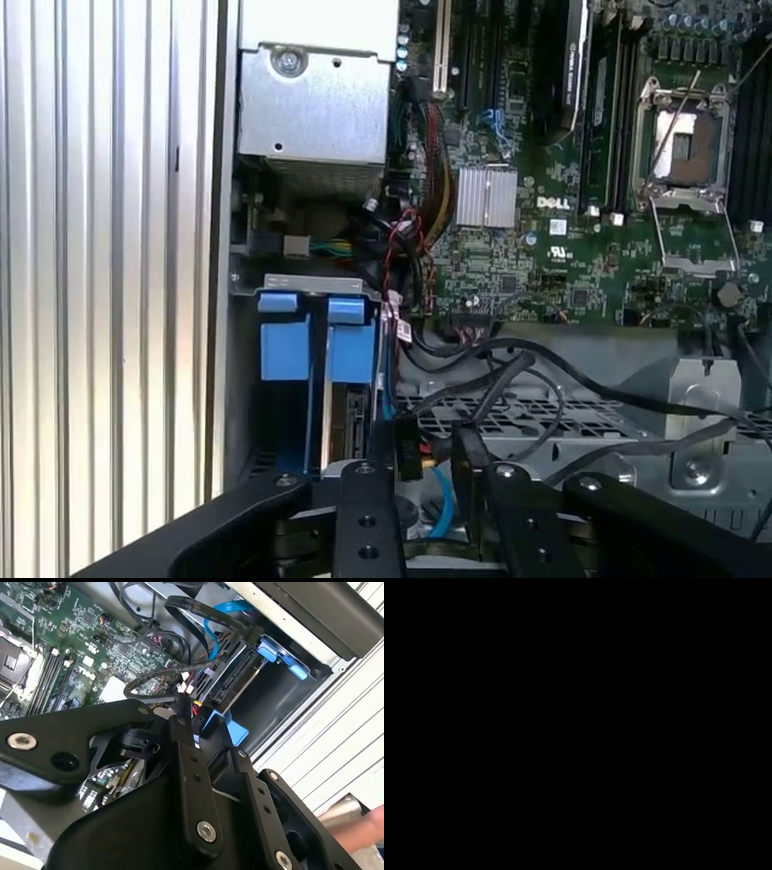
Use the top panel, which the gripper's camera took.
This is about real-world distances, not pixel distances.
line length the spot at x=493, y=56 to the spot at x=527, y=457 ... 11.1 in
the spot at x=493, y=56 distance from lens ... 13.7 in
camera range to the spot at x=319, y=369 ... 9.1 in
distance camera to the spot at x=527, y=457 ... 11.5 in
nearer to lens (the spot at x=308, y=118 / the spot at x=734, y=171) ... The spot at x=308, y=118
